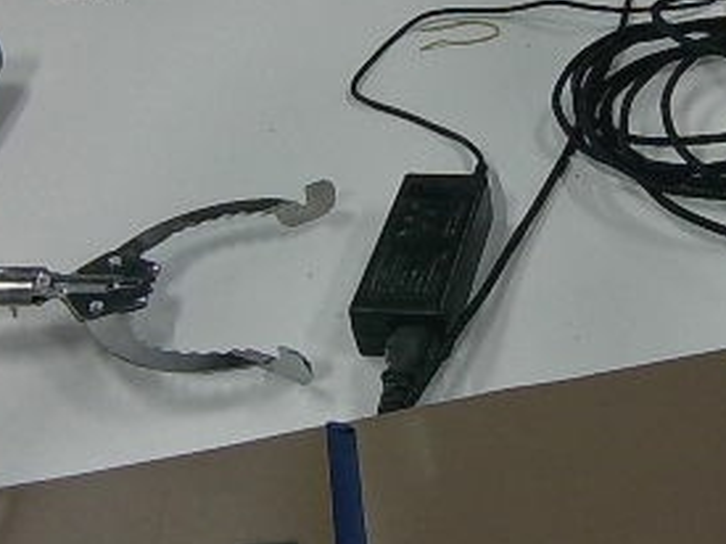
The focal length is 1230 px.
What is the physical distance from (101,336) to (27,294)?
2.03 inches

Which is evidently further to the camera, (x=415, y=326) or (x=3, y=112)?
(x=3, y=112)

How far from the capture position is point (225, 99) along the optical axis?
786 mm

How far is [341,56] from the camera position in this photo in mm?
804

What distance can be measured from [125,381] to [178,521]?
0.18m

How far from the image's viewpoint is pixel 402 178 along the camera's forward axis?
0.64 metres

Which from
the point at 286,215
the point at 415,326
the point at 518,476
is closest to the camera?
the point at 518,476

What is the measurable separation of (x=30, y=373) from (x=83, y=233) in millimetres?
106

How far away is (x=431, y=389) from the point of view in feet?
1.82

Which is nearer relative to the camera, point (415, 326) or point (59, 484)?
point (59, 484)

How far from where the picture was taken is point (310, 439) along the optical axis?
44.6 centimetres

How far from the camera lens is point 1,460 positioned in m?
0.58

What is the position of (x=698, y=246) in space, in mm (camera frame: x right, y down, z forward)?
(166, -11, 598)

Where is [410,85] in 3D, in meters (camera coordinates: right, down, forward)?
(0.029, -0.116, 0.764)

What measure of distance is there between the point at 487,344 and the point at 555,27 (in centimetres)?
29.7

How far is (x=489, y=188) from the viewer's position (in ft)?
2.08

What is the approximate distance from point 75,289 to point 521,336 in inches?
8.54

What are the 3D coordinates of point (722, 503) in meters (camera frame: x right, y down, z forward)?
(0.114, 0.074, 0.391)

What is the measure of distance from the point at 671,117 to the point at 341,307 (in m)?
0.22

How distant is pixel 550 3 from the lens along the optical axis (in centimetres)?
81.5

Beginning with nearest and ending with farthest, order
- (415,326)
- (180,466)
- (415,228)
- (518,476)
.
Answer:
(518,476)
(180,466)
(415,326)
(415,228)

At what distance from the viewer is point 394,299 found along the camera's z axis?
22.31 inches

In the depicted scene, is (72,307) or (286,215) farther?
(286,215)
